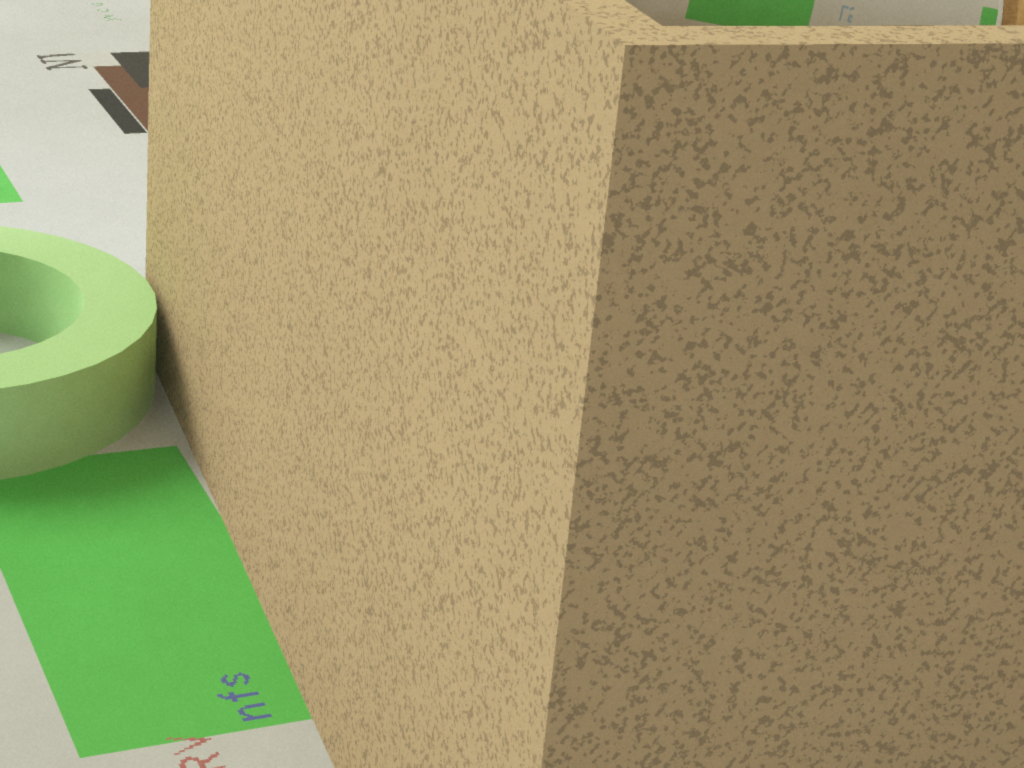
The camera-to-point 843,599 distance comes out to 0.29 m.
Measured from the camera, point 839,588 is 0.29 m away.
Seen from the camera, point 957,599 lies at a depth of 0.30 m.
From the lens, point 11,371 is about 0.49 m away.
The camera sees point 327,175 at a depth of 0.37 m.
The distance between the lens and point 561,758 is 0.28 m.
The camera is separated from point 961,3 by 0.41 m.
